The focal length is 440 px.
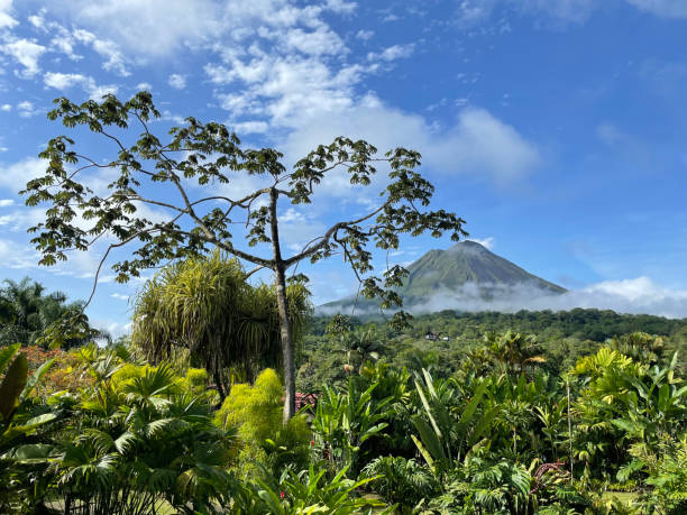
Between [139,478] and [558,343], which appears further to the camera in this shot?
[558,343]

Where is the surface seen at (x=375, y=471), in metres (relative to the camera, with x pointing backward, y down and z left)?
(-6.85, 3.36, -0.50)

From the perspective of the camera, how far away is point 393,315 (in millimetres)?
10227

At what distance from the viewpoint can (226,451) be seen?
181 inches

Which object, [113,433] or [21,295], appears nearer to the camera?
[113,433]

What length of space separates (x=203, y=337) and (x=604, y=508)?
8383 mm

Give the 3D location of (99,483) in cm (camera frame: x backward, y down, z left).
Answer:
(-407, 210, 228)

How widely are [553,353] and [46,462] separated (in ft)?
125

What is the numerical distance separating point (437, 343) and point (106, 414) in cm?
5688

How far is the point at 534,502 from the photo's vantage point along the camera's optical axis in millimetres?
5617

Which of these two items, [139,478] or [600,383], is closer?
[139,478]

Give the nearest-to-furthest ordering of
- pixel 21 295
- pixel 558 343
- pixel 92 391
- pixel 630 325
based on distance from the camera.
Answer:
1. pixel 92 391
2. pixel 21 295
3. pixel 558 343
4. pixel 630 325

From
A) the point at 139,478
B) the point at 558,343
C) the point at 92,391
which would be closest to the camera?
the point at 139,478

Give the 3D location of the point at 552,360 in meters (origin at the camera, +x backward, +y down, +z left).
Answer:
(-32.81, 7.76, -15.73)

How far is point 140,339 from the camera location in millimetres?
10383

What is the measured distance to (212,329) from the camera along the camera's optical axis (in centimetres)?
1034

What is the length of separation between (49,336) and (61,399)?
536 cm

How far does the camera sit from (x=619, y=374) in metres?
8.59

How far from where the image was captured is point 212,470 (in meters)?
4.00

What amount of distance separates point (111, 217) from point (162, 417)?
22.7ft

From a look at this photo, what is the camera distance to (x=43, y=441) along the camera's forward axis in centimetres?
444

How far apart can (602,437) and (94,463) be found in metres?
9.79

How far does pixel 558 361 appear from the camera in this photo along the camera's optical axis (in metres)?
34.8
